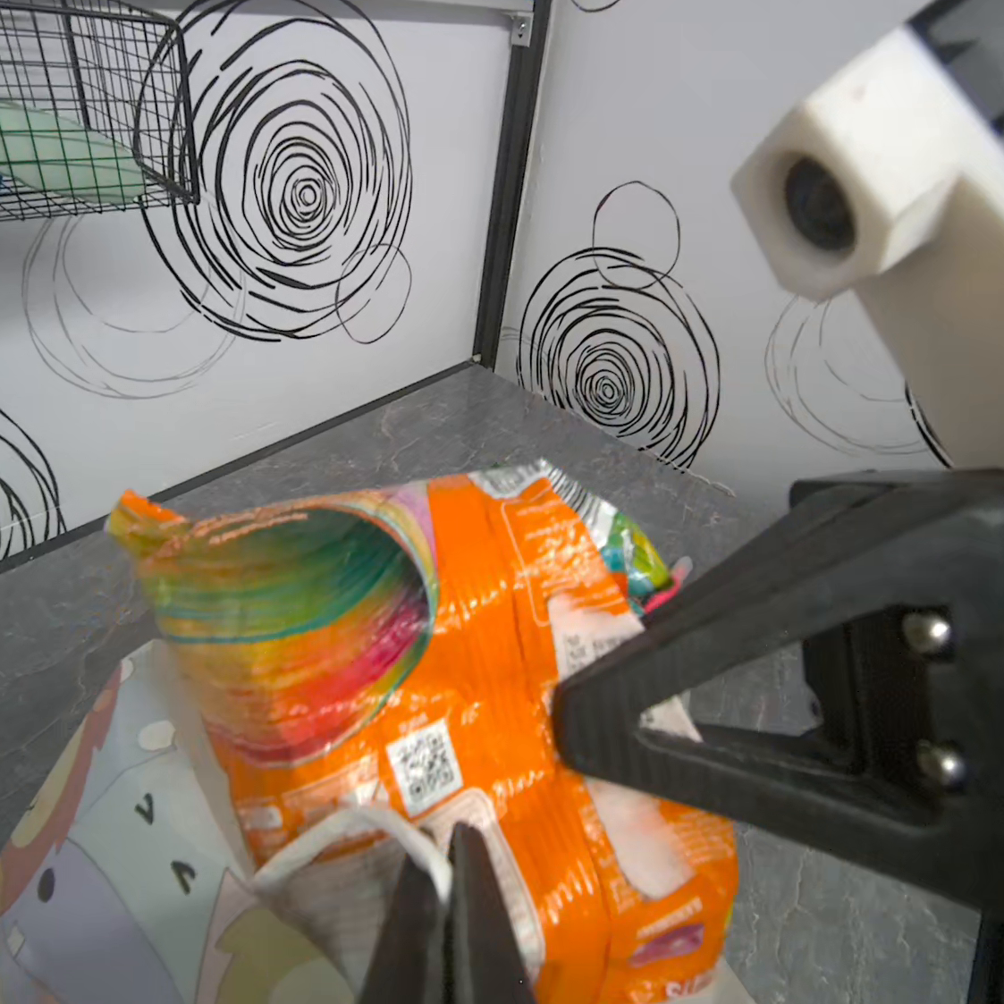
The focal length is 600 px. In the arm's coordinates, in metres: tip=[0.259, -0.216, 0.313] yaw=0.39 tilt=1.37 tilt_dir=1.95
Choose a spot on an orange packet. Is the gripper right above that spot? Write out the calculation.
Orange packet: pixel (526, 708)
Spot straight below the gripper: below the picture
Error right in the picture ~ 0.017 m
Error up in the picture ~ 0.029 m
Picture right, in the arm's axes = (cos(yaw), sin(yaw)) = (cos(0.39), sin(0.39)) = (0.925, 0.380)
Picture up, in the arm's axes = (-sin(yaw), cos(yaw)) = (-0.380, 0.925)
Move = error right * picture right + error up * picture up = 0.017 * (0.925, 0.380) + 0.029 * (-0.380, 0.925) = (0.005, 0.033) m
Target = tip + move = (0.259, -0.216) + (0.005, 0.033) = (0.264, -0.183) m
Length of the move = sqrt(0.005**2 + 0.033**2) = 0.033 m
Lined up (within 0.02 m)? 0.033 >= 0.02, so no
